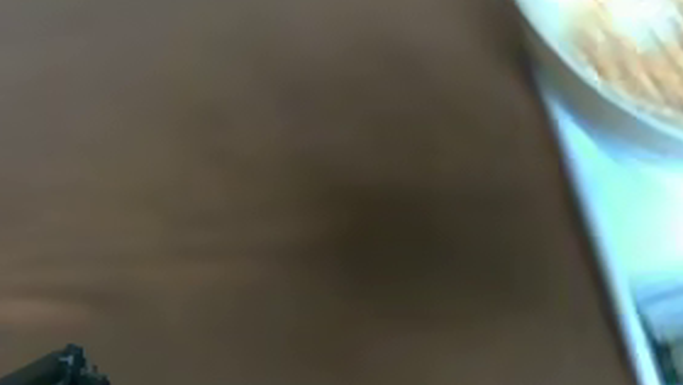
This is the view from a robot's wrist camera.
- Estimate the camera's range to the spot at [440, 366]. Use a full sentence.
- Measured from the camera, the spot at [440, 366] is 30.2 cm away.
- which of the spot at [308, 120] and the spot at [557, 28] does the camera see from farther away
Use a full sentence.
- Of the spot at [308, 120] and the spot at [557, 28], the more remote from the camera is the spot at [308, 120].
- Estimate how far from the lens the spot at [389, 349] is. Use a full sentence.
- The depth of the spot at [389, 349] is 30.8 cm.
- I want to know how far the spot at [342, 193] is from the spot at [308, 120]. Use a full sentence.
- The vector from the spot at [342, 193] to the spot at [308, 120] has a length of 3.9 cm.
